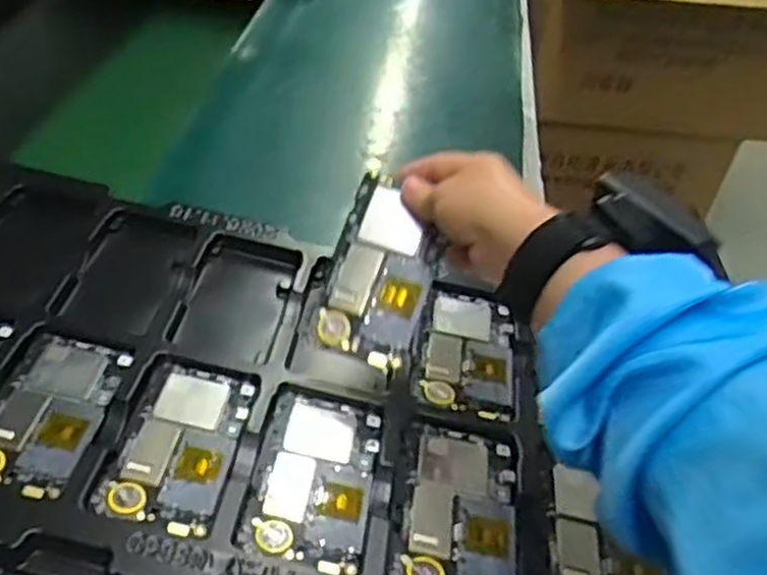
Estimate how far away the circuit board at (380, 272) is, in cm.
51.2
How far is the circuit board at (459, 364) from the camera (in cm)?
56.6
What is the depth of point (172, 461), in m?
0.469
